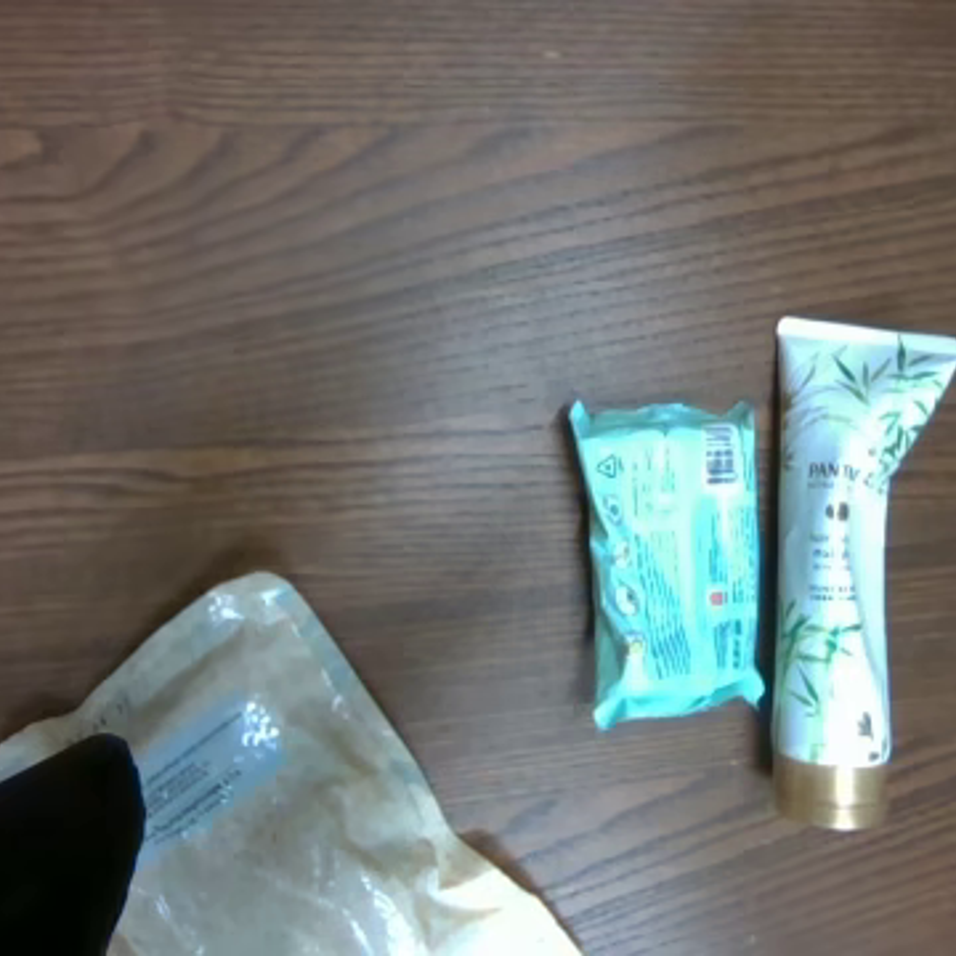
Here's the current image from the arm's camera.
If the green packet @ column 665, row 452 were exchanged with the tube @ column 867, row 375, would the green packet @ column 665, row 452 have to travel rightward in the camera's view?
yes
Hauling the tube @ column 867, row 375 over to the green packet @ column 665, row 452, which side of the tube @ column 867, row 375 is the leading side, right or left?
left
